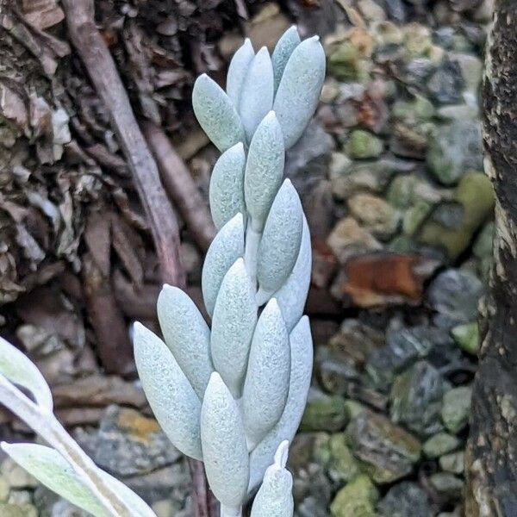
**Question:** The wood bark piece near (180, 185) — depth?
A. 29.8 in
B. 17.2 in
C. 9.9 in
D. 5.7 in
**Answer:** C

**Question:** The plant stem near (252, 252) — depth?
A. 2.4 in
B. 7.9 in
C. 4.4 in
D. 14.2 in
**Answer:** B

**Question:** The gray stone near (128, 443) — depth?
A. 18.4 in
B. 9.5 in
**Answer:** B

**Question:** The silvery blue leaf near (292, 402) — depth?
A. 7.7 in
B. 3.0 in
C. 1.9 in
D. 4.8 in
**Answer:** A

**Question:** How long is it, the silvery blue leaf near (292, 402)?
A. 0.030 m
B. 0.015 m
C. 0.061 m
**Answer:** A

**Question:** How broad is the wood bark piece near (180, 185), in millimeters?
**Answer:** 6 mm.

